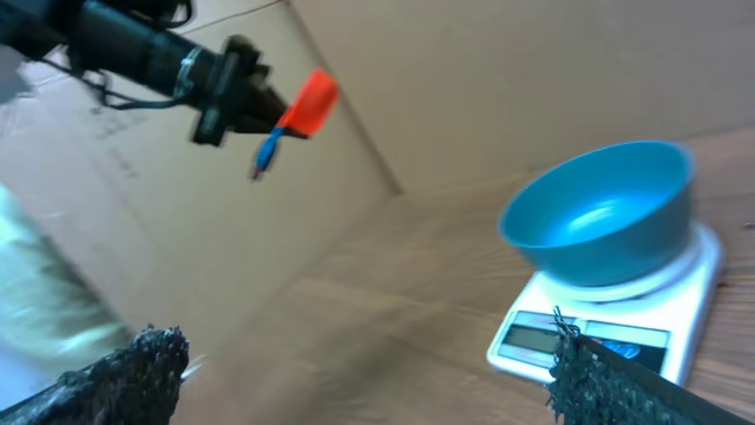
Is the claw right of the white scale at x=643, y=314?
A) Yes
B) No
B
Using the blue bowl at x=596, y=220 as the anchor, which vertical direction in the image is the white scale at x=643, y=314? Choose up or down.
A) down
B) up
A
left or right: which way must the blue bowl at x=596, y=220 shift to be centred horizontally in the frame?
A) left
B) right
A
